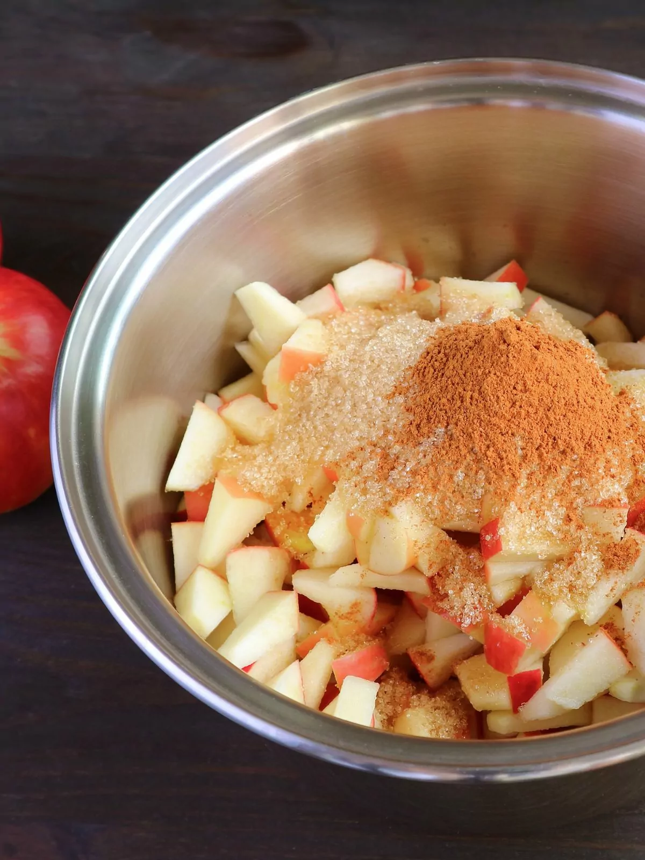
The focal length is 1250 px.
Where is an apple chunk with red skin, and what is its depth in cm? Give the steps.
Pixel: (579, 679)
Edges: (523, 719), (619, 647)
Span in pixels = sqrt((619 - 523)**2 + (719 - 647)**2) = 120 px
True span ~ 2.8 cm
Distance = focal length * true span / span in pixels = 1250 * 2.8 / 120 = 29.2 cm
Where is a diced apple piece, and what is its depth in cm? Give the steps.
Pixel: (537, 725)
Edges: (487, 723), (591, 717)
Span in pixels = sqrt((591 - 487)**2 + (723 - 717)**2) = 104 px
True span ~ 2.5 cm
Distance = focal length * true span / span in pixels = 1250 * 2.5 / 104 = 30.0 cm
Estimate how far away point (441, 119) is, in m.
0.356
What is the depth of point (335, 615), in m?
0.318
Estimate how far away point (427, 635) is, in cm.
31.8
